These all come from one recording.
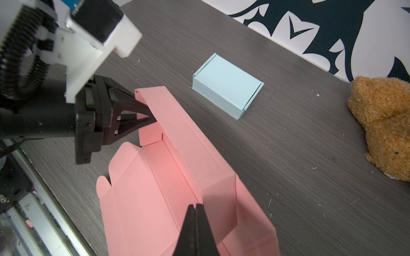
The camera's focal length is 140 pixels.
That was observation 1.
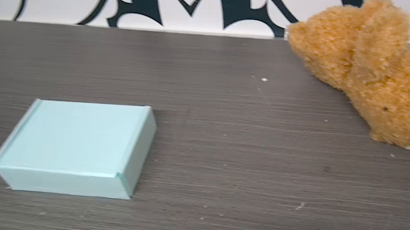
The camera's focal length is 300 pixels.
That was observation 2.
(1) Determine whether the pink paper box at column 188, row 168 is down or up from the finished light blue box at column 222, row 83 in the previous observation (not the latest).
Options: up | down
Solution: down
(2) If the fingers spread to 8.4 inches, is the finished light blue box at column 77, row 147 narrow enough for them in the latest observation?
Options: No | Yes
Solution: Yes
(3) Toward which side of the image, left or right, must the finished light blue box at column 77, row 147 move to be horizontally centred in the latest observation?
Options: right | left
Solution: right
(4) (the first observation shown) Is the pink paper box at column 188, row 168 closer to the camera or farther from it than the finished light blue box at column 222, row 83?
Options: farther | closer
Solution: closer
